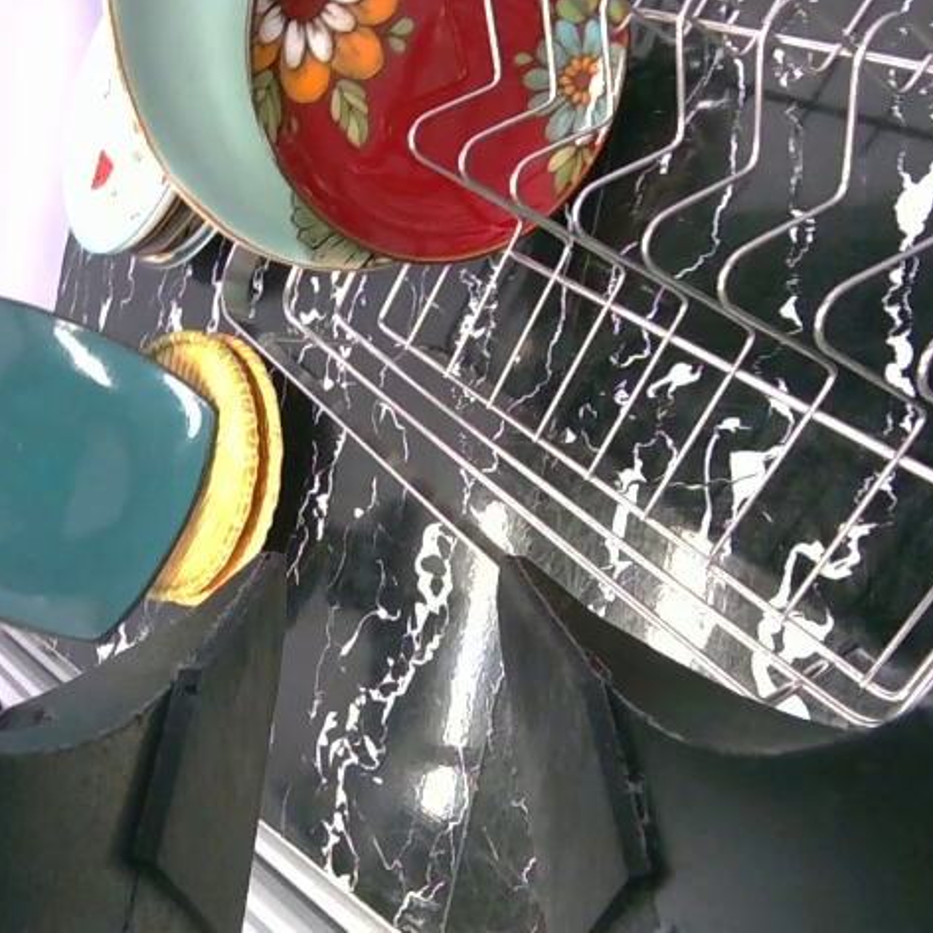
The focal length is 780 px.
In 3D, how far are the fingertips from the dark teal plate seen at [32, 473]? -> roughly 39 cm
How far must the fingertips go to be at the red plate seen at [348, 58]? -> roughly 23 cm
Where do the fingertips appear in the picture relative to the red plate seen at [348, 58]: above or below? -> below
